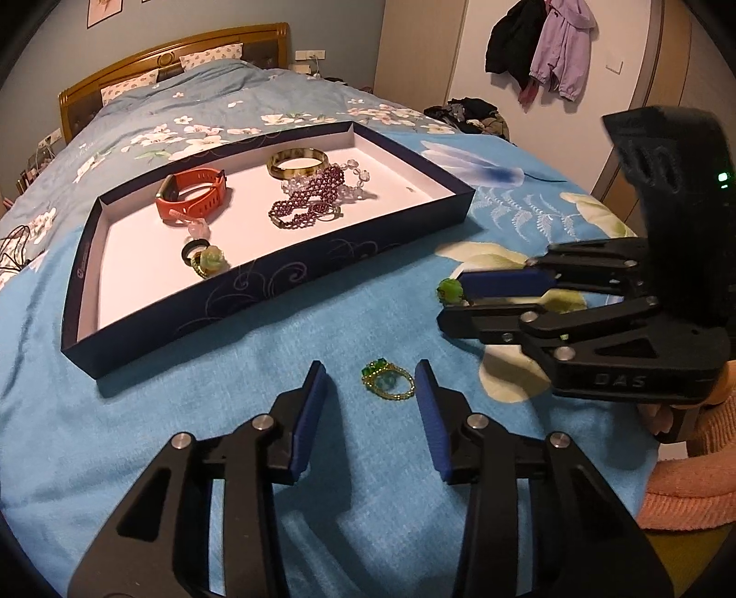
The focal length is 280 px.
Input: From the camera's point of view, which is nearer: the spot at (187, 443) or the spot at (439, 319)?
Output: spot at (187, 443)
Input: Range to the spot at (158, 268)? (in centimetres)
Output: 15.5
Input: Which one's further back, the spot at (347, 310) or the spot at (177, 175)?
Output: spot at (177, 175)
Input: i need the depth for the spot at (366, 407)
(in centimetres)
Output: 12.1
